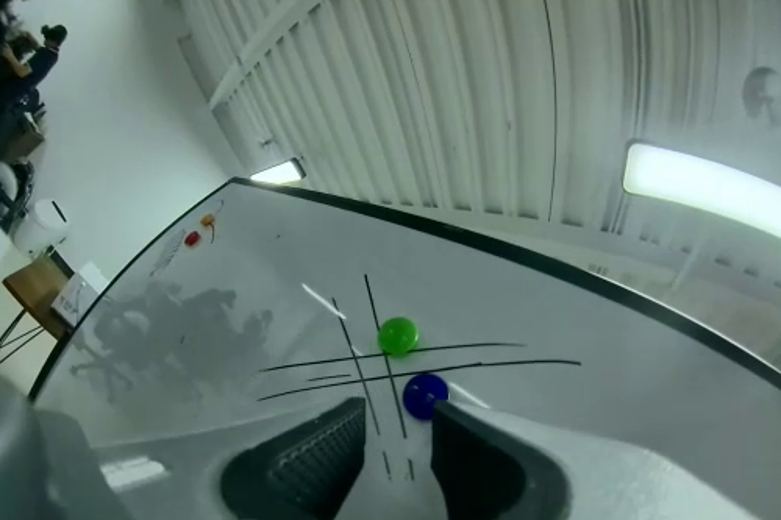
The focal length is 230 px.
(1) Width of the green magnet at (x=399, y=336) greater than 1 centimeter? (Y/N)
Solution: Y
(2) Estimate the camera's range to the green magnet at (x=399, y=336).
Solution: 16.6 centimeters
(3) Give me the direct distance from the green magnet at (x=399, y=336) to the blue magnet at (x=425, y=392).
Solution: 4.4 centimeters
